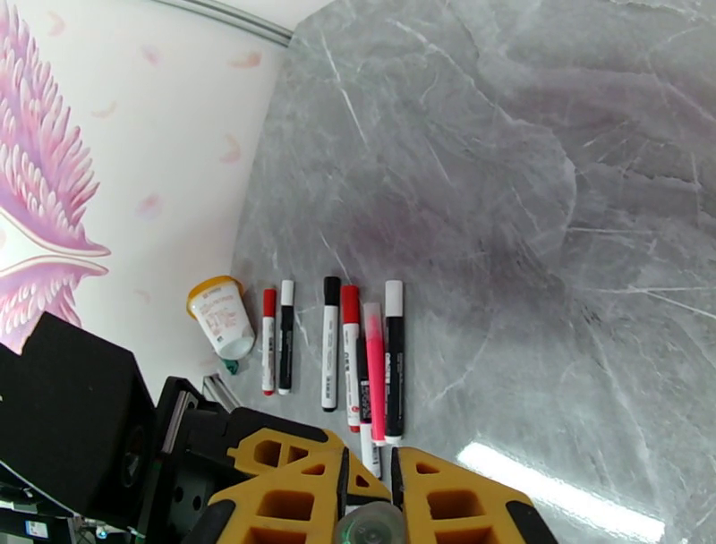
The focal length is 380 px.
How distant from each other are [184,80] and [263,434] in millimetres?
677

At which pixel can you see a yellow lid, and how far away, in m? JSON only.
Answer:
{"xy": [215, 283], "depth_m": 0.548}

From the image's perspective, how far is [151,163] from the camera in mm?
575

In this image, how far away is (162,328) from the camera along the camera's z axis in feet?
2.131

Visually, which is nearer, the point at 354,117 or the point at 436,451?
the point at 436,451

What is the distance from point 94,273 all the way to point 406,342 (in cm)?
57.7

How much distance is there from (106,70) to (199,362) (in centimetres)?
61.3

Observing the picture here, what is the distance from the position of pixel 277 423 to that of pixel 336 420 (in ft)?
0.871

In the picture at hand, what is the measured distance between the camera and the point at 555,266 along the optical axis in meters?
0.234

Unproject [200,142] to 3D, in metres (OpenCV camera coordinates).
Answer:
(-0.310, -0.245, 0.624)

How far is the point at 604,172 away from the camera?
0.209 metres

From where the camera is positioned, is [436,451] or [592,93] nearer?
[592,93]

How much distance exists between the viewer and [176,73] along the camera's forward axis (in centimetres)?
55.6

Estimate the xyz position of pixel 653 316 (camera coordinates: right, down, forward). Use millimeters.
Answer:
(174, 25, 177)

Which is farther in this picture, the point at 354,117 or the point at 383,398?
the point at 354,117

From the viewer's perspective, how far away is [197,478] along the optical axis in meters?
0.122

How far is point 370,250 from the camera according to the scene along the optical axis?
37.6 cm

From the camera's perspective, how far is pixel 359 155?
0.410 metres
